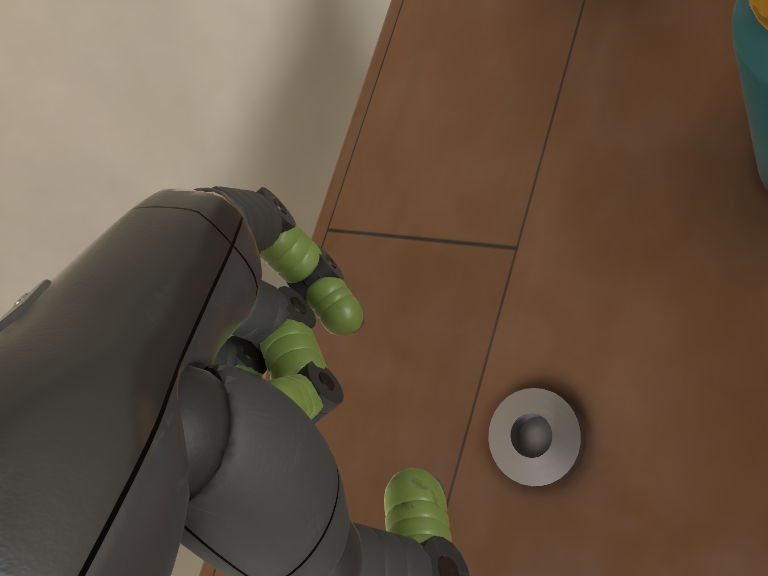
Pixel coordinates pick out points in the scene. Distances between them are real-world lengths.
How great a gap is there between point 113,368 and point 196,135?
0.530m

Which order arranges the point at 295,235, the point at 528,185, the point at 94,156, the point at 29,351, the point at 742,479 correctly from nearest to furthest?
the point at 29,351 < the point at 295,235 < the point at 742,479 < the point at 528,185 < the point at 94,156

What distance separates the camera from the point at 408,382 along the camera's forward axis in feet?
1.101

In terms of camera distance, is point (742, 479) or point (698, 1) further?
point (698, 1)

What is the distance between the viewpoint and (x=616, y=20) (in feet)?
1.091

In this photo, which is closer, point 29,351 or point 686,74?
point 29,351

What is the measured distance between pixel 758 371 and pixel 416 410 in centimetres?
16.0

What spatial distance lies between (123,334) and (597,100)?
0.979 feet

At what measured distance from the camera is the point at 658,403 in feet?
0.855

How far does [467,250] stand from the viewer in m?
0.341

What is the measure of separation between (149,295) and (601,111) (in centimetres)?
28.5

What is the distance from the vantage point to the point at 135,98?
521 millimetres

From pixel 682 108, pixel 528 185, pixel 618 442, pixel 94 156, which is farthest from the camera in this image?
pixel 94 156

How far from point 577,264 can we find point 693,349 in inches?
2.63

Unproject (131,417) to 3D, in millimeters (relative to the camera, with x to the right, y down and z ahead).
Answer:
(-34, 17, 81)

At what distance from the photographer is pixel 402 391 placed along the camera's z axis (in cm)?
33.6

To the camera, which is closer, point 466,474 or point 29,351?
point 29,351

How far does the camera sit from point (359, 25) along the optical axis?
0.720 metres

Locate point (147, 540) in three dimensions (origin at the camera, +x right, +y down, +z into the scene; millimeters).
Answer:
(-30, 32, 77)

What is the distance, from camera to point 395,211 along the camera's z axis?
1.248 ft

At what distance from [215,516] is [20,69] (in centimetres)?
47.3

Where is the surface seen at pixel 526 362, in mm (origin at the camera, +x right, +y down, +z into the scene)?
(70, 37, 300)

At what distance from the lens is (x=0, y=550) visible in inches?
2.51
